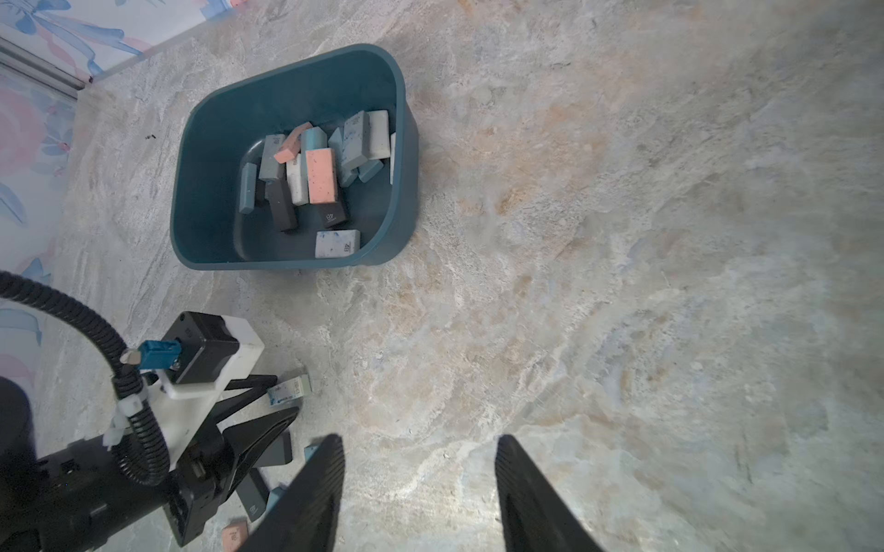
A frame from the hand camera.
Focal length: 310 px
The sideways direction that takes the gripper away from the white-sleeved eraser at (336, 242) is right.
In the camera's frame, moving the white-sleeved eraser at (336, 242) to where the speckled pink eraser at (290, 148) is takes 46 millimeters to the left, 85 millimeters up and 8 millimeters forward.
